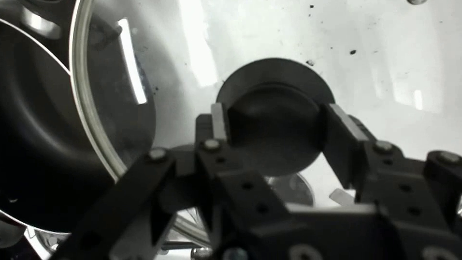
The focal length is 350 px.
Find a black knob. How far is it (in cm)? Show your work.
Position in the image: (277, 100)
Opposite edges: (263, 59), (296, 172)
Size in the image = sqrt((296 - 263)^2 + (172 - 59)^2) = 118 px
Physical size: about 5.5 cm
Depth = focal length * physical size / size in the image = 350 * 5.5 / 118 = 16.3 cm
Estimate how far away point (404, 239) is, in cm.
7.6
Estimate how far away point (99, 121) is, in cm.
24.1
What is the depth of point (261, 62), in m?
0.174
